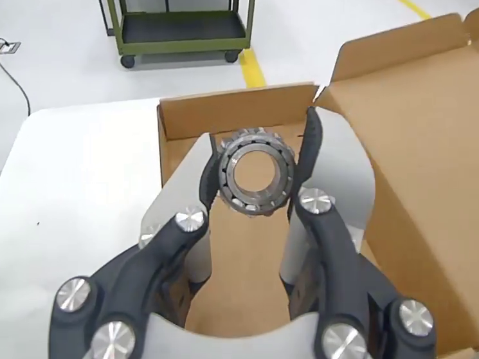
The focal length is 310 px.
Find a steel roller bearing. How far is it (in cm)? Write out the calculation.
Position in the image: (254, 202)
Edge pixels: (256, 128), (256, 215)
Size in the image = 215 - 128 = 87 px
Actual size ≈ 3.4 cm
Distance = focal length * actual size / size in the image = 310 * 3.4 / 87 = 12.1 cm
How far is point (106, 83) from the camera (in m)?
1.445
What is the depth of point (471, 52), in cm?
38.1
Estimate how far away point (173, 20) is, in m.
1.592
